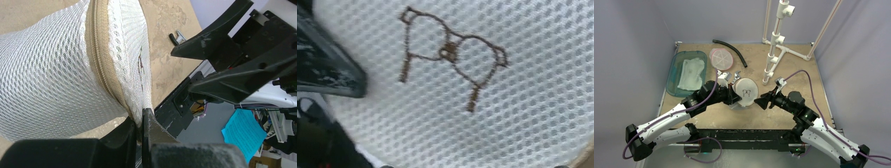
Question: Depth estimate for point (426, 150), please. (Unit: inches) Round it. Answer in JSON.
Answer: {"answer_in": 8}

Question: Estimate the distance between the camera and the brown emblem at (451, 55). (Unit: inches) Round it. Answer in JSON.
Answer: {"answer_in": 7}

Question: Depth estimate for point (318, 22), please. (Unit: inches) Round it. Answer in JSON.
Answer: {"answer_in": 8}

